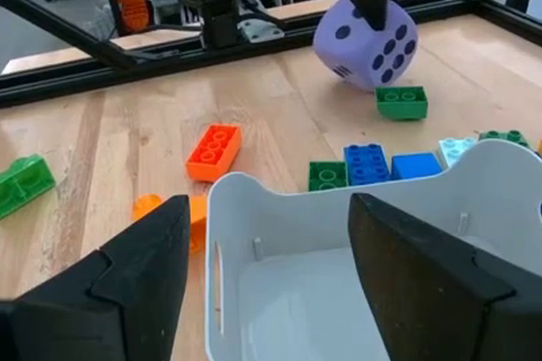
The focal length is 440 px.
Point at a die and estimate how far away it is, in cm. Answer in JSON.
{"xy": [365, 42], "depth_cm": 42.2}
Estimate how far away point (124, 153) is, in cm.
45.8
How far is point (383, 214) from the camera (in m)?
0.090
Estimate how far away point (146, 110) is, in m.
0.527
